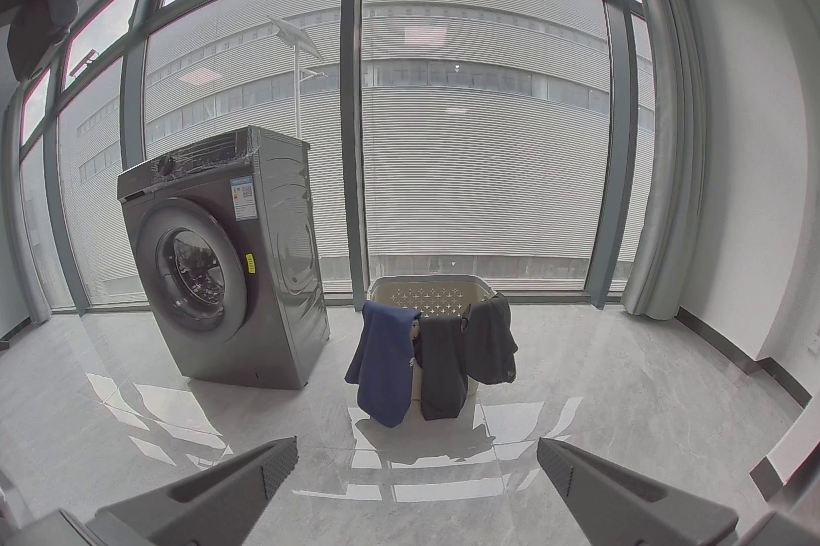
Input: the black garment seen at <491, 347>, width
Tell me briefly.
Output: Approximately 5.3 inches.
